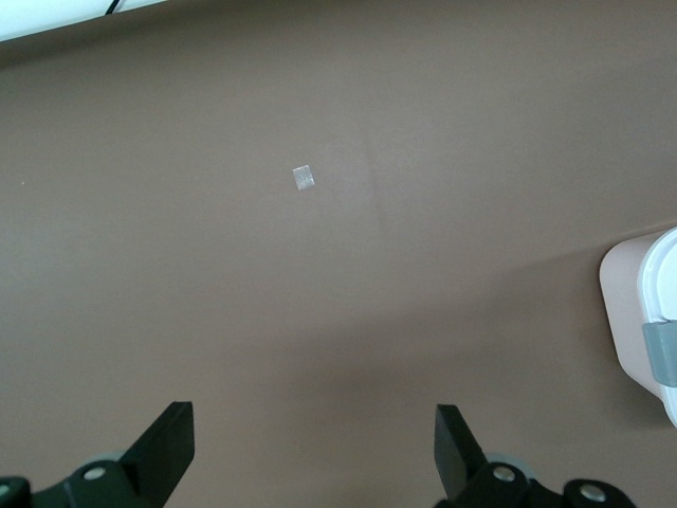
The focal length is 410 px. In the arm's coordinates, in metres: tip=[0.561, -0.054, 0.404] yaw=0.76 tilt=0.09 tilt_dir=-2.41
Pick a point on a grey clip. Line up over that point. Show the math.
Grey clip: pixel (659, 333)
Where the gripper would land: (361, 277)
Offset right in the image ≈ 0.303 m
Offset up in the image ≈ -0.040 m
Image right, in the arm's axes = (cos(yaw), sin(yaw)) = (cos(0.76), sin(0.76)) = (0.725, 0.689)
Image up, in the arm's axes = (-sin(yaw), cos(yaw)) = (-0.689, 0.725)
Move = offset right × image right + offset up × image up = 0.303 × (0.725, 0.689) + (-0.040) × (-0.689, 0.725) = (0.247, 0.180) m
Target = tip + move = (0.561, -0.054) + (0.247, 0.180) = (0.808, 0.126) m
Length of the move = √(0.247² + 0.180²) = 0.306 m
Lined up before the move (within 0.02 m)? 0.306 ≥ 0.02, so no
